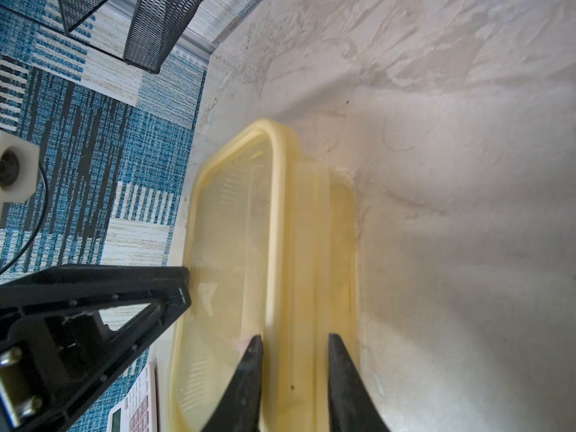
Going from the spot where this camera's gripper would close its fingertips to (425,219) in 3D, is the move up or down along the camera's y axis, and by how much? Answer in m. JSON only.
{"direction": "up", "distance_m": 0.048}

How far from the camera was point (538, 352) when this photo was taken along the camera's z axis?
0.085 m

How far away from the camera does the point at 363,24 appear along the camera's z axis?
0.582 ft

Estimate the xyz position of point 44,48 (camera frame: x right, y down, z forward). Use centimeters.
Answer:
(-40.2, -25.8, 41.1)

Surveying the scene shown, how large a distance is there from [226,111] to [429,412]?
14.96 inches

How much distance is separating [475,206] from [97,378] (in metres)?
0.195

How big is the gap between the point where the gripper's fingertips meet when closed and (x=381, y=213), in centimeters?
8.7

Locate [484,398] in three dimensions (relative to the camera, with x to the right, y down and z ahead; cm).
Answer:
(7.9, 6.8, 9.5)

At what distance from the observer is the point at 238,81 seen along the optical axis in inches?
13.76

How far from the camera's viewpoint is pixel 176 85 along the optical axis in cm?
53.2

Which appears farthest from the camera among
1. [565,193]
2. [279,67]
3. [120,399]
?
[120,399]

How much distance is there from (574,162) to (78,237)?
0.633 meters

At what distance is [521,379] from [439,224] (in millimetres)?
62

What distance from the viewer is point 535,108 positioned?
0.095 m

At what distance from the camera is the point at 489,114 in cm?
10.8

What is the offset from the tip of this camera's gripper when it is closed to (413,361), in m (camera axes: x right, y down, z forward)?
(0.058, 0.016, 0.022)

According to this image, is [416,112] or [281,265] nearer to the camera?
[281,265]

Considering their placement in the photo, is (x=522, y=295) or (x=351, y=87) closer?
(x=522, y=295)

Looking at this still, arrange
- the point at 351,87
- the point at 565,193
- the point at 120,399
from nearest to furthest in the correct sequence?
the point at 565,193 < the point at 351,87 < the point at 120,399

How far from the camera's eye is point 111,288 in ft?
0.431

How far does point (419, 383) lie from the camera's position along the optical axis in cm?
11.4

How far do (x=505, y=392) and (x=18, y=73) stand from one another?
659 millimetres

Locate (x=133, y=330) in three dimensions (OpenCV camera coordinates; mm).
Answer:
(-87, 60, 141)

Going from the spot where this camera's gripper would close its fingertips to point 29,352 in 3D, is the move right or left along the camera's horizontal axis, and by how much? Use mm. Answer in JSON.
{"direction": "left", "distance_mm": 114}

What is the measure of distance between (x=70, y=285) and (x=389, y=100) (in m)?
0.197

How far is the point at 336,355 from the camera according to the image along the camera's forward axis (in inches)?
2.82
